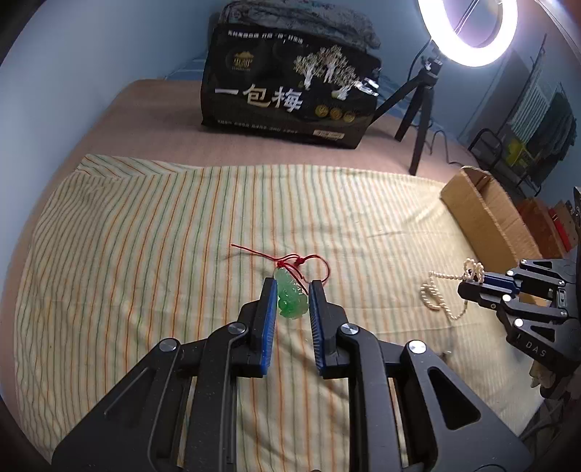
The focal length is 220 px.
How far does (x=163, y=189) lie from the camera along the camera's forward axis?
0.632 feet

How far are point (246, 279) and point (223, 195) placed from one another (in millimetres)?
88

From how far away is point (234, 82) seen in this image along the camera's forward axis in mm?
228

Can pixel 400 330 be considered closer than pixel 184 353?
No

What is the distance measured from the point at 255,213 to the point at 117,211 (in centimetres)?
13.8

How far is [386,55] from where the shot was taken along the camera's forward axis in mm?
1132

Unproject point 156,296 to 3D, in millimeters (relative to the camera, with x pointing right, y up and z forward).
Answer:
(-99, -49, 138)

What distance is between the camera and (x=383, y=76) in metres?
1.070

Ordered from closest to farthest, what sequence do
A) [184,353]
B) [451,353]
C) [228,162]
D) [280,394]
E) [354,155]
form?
1. [184,353]
2. [280,394]
3. [451,353]
4. [228,162]
5. [354,155]

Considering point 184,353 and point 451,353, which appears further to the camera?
point 451,353

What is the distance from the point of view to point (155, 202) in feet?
0.597

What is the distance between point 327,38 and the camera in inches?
8.34

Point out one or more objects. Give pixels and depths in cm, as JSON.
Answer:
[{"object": "green jade pendant", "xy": [291, 296], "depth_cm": 12.0}, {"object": "striped cloth", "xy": [145, 236], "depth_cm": 16.1}]

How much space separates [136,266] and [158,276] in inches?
0.87

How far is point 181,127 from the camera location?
0.865 ft

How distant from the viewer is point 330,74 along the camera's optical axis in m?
0.243

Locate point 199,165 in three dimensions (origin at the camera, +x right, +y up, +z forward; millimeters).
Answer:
(-102, 72, 227)

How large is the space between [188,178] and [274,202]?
9.3cm
